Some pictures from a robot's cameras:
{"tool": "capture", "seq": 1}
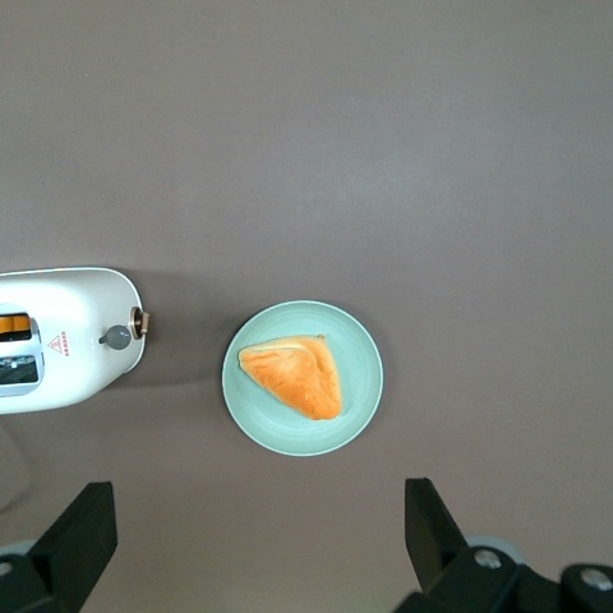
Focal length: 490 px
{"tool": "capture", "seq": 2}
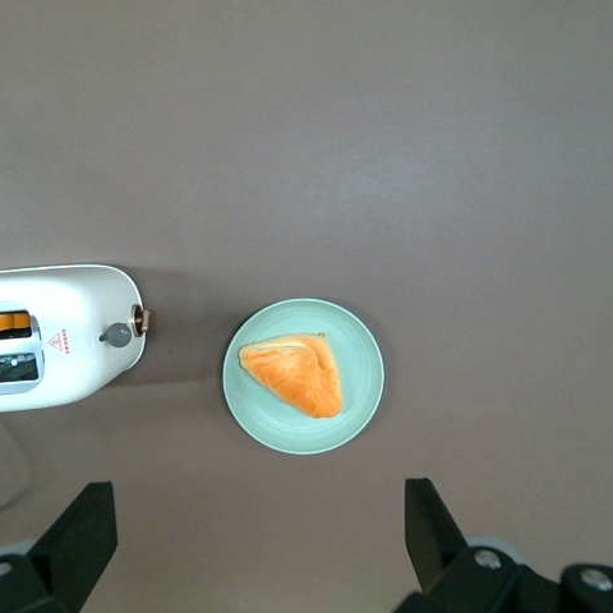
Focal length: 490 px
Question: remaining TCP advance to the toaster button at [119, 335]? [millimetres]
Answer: 325 mm

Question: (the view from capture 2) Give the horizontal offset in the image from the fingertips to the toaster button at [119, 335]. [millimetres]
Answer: left by 164 mm

